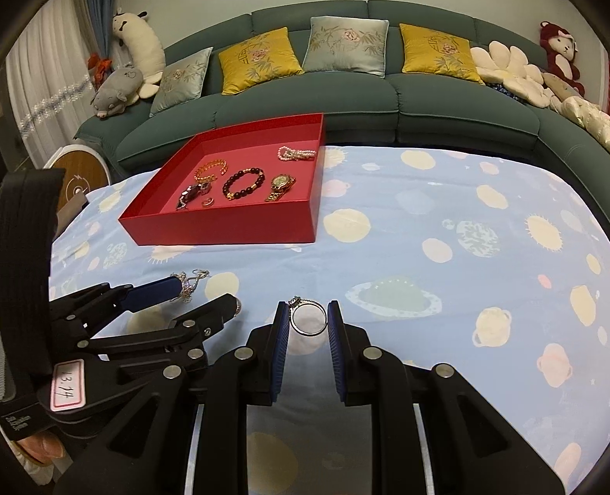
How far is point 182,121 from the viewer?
0.85 metres

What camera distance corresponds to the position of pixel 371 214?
0.24m

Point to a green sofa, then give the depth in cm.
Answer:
(346, 103), 71.5 cm

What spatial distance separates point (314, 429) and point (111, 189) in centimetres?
61.0

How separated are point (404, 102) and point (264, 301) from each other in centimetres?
83.3

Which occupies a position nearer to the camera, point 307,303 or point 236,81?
point 307,303

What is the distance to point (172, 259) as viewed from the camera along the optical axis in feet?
0.77

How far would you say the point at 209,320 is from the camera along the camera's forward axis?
0.422 ft

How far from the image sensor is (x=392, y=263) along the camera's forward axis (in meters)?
0.19

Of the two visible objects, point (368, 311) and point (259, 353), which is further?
point (368, 311)

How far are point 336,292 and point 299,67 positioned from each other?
48.04 inches

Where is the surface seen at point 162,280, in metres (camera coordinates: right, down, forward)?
(-0.116, 0.027, 0.168)

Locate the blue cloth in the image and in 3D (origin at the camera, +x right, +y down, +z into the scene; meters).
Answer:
[462,266], at (0.139, 0.017, 0.178)

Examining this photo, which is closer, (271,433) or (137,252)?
(271,433)

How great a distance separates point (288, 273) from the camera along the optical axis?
0.20 metres

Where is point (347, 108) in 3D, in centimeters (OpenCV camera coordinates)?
(14.7, -48.2, 72.1)

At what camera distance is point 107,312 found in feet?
0.39

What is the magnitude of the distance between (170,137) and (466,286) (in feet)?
3.76

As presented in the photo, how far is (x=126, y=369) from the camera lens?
0.07 meters

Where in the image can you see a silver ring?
[307,316]
